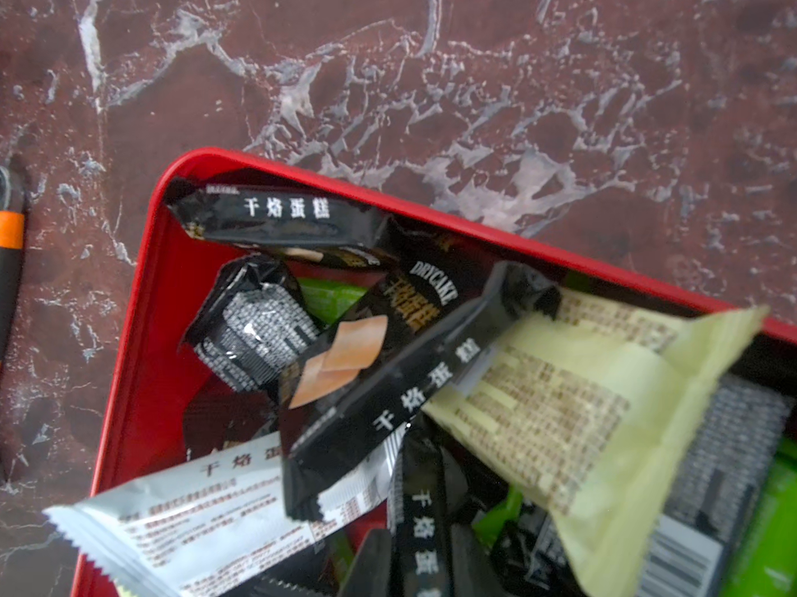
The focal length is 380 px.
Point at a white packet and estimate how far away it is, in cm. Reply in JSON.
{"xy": [215, 525], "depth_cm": 10.6}
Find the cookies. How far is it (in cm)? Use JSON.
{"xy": [577, 407], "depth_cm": 7.5}
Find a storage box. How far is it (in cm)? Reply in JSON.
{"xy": [134, 378], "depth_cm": 12.6}
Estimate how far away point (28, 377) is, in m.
0.21
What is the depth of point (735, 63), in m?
0.12
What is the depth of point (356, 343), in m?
0.10
